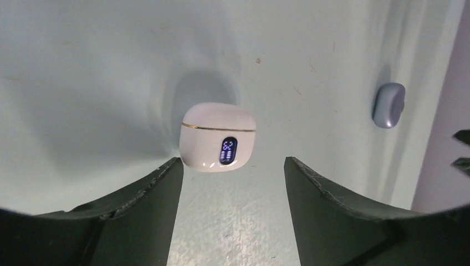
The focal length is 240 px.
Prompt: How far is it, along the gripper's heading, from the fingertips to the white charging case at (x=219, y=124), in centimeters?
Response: about 1.6 centimeters

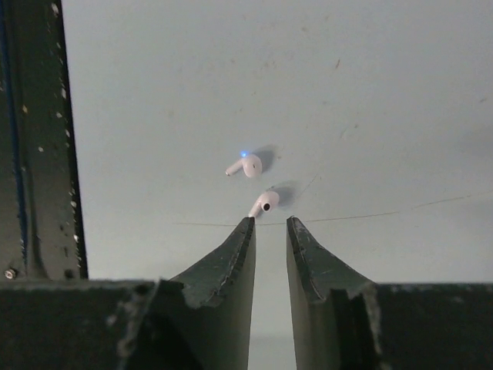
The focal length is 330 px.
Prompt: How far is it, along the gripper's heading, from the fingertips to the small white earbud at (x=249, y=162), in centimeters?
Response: about 10.4 centimeters

